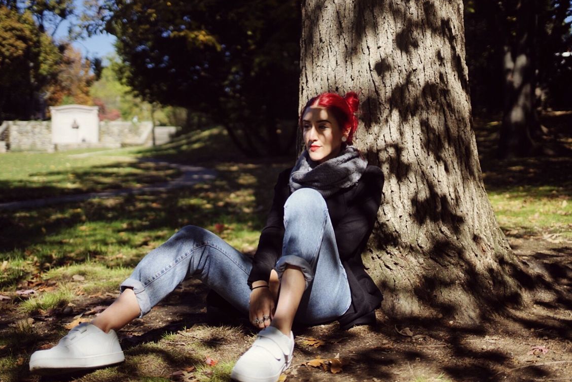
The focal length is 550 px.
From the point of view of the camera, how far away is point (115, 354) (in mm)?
2578

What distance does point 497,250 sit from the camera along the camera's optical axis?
3.52m

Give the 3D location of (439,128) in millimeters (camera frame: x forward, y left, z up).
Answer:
(3446, -964, 391)

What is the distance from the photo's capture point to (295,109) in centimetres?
2023

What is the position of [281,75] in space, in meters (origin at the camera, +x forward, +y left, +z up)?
(19.84, 0.18, 4.19)

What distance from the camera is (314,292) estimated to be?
2.85 meters

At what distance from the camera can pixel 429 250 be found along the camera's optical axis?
3.37 meters

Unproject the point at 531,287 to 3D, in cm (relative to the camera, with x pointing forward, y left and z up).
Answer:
(359, -159, -63)

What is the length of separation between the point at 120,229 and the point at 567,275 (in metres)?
5.22

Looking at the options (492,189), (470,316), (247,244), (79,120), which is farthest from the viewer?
(79,120)

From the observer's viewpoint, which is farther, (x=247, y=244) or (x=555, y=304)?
(x=247, y=244)

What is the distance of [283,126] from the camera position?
24.8m

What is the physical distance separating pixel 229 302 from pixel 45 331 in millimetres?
1322

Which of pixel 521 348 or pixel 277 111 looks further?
pixel 277 111

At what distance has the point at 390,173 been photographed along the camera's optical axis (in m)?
3.44

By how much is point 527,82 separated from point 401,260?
11811 mm

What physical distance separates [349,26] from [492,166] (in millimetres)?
10228

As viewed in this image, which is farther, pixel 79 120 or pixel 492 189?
pixel 79 120

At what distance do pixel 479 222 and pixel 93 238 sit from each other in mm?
4621

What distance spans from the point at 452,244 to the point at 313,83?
53.1 inches

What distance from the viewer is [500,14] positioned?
13.8m

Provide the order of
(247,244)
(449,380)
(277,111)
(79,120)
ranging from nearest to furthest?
(449,380), (247,244), (277,111), (79,120)

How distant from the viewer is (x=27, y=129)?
1397 inches
